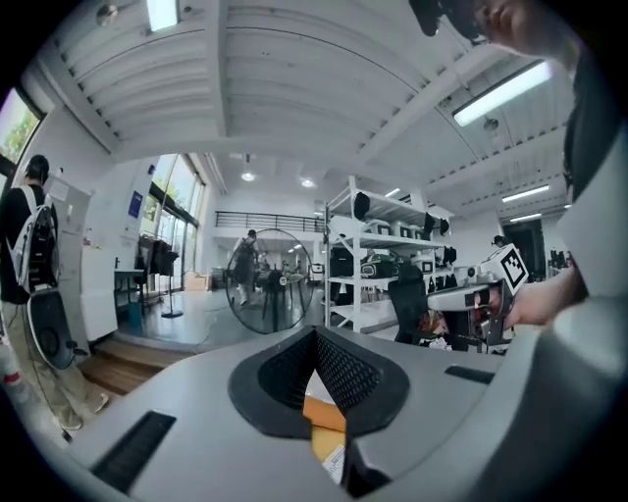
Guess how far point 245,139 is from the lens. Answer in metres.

1.48 m

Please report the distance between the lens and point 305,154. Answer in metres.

1.78 m

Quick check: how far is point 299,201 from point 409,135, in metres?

6.36 m

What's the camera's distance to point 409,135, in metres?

1.53 m

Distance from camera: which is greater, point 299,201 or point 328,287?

point 299,201

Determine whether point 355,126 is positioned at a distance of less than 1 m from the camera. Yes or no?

no

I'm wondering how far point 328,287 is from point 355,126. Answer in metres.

2.11 m

